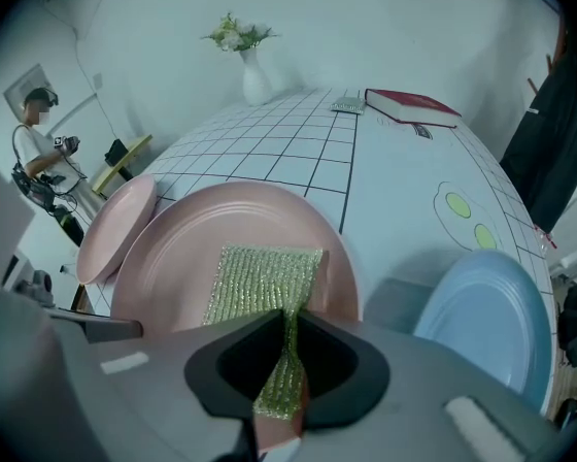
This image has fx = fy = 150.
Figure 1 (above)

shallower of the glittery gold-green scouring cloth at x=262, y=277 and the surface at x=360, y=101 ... The glittery gold-green scouring cloth at x=262, y=277
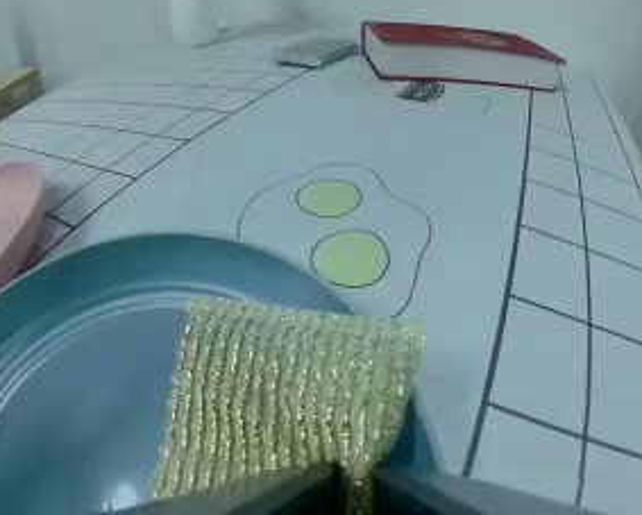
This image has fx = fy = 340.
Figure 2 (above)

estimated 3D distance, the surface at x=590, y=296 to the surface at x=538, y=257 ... 4.0 cm
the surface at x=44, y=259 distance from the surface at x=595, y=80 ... 84.4 cm
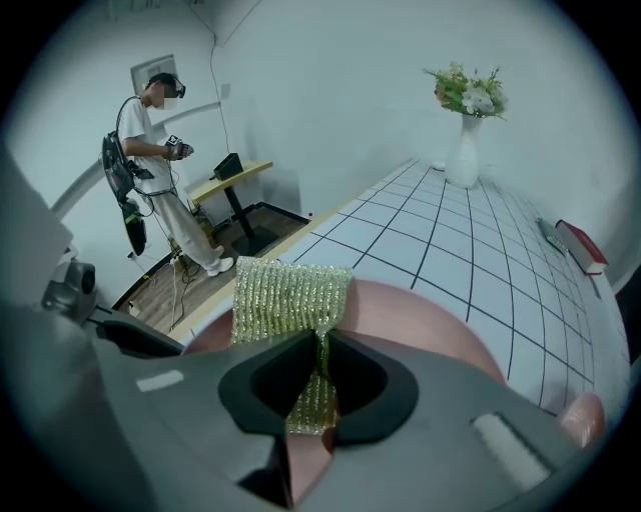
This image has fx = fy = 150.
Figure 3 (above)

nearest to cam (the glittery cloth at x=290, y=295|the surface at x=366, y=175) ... The glittery cloth at x=290, y=295
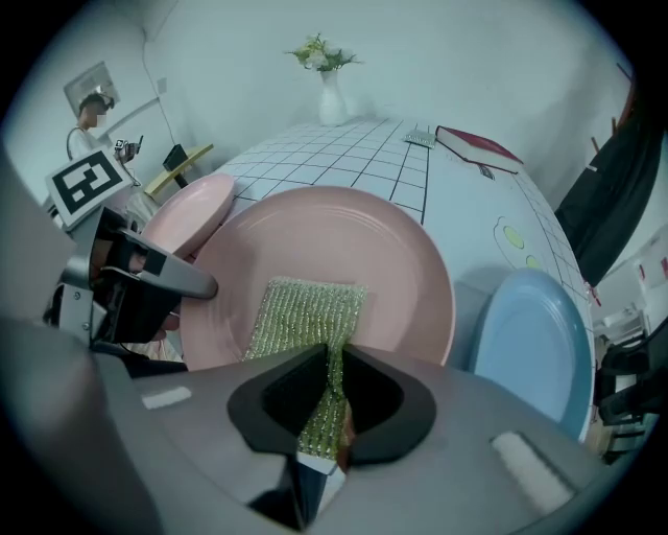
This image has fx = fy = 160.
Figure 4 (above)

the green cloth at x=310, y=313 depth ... 11.9 cm
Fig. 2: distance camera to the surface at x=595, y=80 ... 50.4 cm
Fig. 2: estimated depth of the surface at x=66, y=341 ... 15.4 cm
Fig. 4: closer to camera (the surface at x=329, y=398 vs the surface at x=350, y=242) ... The surface at x=329, y=398
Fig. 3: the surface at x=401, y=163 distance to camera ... 64.0 cm
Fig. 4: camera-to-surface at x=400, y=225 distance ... 15.3 cm
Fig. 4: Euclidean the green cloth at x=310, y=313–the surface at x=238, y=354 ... 7.8 cm
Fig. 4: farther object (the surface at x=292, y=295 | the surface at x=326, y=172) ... The surface at x=326, y=172
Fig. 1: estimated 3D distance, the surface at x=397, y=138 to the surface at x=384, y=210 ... 21.6 cm
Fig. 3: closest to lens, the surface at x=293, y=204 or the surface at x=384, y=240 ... The surface at x=384, y=240
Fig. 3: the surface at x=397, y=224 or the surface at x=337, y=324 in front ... The surface at x=337, y=324
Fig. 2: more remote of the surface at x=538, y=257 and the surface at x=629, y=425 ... The surface at x=538, y=257
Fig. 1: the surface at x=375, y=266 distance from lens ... 13.2 cm
